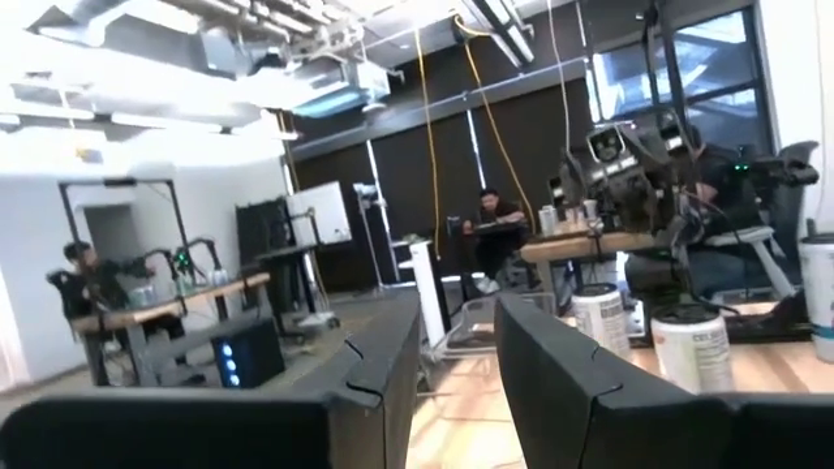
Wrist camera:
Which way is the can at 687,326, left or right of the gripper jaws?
Right.
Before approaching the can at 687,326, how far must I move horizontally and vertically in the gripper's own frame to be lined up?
Right 22.2 centimeters and down 14.1 centimeters.
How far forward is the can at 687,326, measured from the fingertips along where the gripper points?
Roughly 22.2 centimeters.
